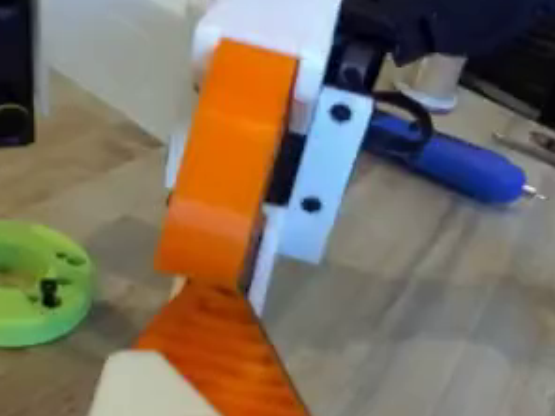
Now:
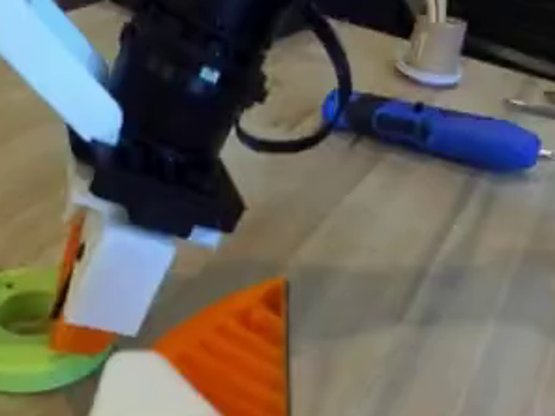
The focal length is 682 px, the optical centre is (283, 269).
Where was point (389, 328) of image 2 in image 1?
[363, 335]
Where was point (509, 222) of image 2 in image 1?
[487, 249]
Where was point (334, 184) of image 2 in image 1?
hidden
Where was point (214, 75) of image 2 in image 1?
moved
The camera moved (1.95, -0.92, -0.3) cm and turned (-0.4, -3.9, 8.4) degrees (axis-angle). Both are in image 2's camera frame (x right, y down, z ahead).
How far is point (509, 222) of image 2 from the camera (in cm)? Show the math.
Match in image 1: (487, 249)
Lens distortion: small
With the camera's turn undone = (487, 249) rotated by (0.4, 3.9, -8.4) degrees = (533, 210)
Shift in x = 533 - 509 = 24 px
Pixels from centre = 533 - 283 = 250 px
Depth = (focal length * move right - pixels from centre * move ahead) / shift = (682 * 1.95 - 250 * (-0.3)) / 24 = (1329.9 - (-75)) / 24 = 1404.9 / 24 = 58.5 cm
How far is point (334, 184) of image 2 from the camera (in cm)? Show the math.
Match in image 1: hidden, so can't triangulate
Estimated depth ≈ 58.6 cm
